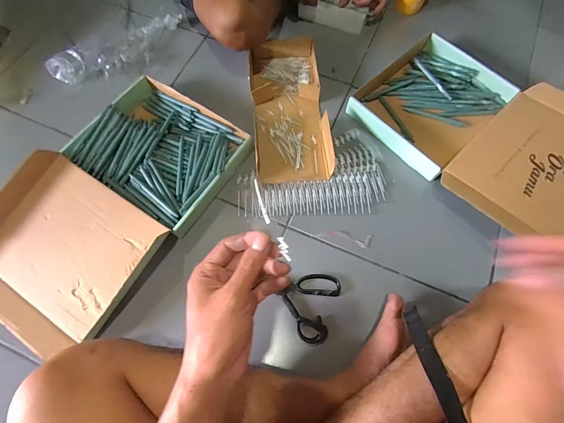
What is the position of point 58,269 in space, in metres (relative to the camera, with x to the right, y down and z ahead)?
(-0.413, 0.108, 0.585)

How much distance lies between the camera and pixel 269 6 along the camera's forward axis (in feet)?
2.383

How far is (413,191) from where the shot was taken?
67.2cm

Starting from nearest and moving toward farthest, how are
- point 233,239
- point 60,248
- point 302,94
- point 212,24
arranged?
point 233,239
point 60,248
point 212,24
point 302,94

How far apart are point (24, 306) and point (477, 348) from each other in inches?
28.61

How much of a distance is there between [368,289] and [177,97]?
58.3cm

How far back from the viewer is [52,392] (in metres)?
0.335

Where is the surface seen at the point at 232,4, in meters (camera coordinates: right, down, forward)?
(-0.096, -0.402, 0.614)

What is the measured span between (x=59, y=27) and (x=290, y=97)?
2.158 feet

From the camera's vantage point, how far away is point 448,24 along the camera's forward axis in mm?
1007

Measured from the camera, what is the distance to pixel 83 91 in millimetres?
810

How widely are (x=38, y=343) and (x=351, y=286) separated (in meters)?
0.565

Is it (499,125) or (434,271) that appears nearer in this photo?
(434,271)

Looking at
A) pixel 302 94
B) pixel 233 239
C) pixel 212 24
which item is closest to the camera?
pixel 233 239

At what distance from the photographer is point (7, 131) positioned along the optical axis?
29.74 inches

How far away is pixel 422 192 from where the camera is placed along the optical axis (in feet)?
2.199

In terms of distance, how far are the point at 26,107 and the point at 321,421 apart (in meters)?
0.920

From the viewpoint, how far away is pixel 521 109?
703 millimetres

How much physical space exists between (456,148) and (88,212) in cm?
76.1

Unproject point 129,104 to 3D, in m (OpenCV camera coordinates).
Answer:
(-0.351, -0.246, 0.727)

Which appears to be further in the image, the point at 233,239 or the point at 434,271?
the point at 434,271

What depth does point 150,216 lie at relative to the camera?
1.961 feet

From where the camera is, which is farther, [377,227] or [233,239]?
[377,227]
